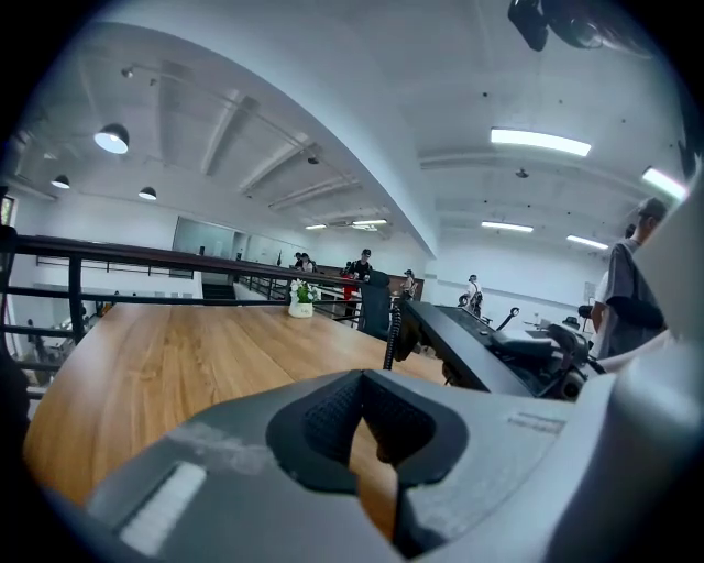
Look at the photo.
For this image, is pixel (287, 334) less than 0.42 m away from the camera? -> No
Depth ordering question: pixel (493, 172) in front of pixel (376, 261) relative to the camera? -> Yes
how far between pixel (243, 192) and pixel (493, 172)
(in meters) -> The distance separating pixel (243, 192) and pixel (493, 172) is roughly 7.28 m.
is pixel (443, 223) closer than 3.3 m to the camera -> No
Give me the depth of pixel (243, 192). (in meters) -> From the look of it, pixel (243, 192) is 4.92 m from the camera.
